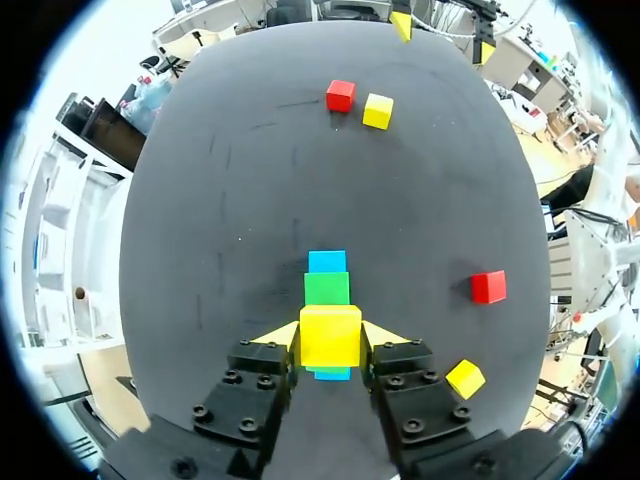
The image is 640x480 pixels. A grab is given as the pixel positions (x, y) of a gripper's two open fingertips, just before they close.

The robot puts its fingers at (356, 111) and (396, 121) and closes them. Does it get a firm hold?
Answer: Yes

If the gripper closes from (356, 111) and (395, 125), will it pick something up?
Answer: Yes

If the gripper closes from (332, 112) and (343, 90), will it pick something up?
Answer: Yes

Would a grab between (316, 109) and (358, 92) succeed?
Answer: Yes

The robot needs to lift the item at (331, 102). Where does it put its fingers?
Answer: [[322, 98], [361, 105]]

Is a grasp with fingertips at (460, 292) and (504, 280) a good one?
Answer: Yes

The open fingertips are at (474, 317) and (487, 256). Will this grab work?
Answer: Yes

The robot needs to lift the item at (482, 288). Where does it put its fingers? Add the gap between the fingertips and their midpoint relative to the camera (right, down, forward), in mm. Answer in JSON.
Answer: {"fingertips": [[484, 259], [485, 313]], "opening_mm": 62, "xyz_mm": [175, 47, 186]}

